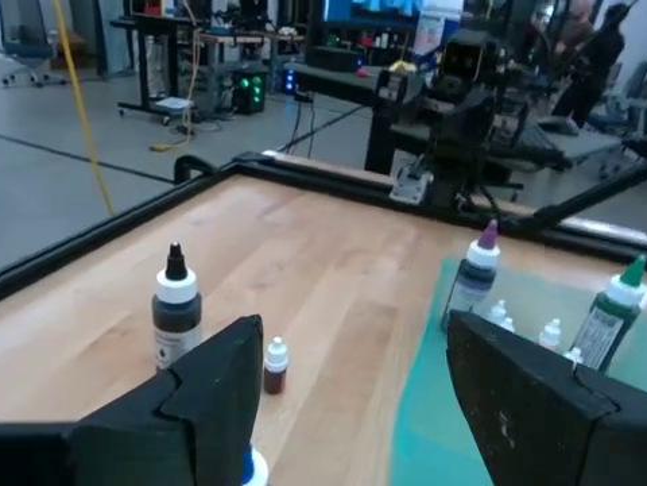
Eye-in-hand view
the spot at pixel 446,112 depth estimate (m):
0.542
distance the spot at pixel 489,402 to the spot at pixel 446,112 (m):
0.510
depth to the spot at pixel 489,402 (m):
0.085
dist the spot at pixel 177,385 to the spot at pixel 413,423 (m):
0.324
